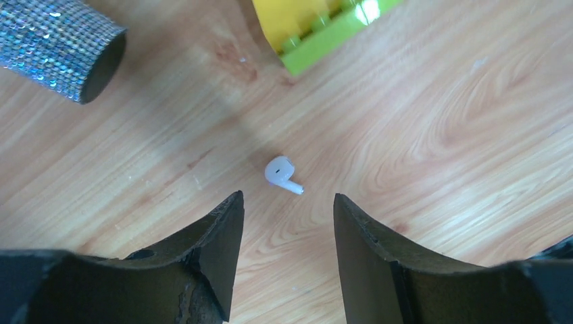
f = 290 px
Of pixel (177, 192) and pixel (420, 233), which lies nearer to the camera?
pixel (177, 192)

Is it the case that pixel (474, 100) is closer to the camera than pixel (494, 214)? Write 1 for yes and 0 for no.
1

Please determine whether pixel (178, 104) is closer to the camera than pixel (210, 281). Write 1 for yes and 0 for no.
0

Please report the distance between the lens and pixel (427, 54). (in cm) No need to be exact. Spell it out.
seventeen centimetres

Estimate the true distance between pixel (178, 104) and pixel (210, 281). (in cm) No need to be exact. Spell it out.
eleven centimetres

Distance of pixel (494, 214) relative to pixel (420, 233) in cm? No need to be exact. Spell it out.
six centimetres

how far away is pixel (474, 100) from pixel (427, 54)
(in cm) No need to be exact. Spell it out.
five centimetres

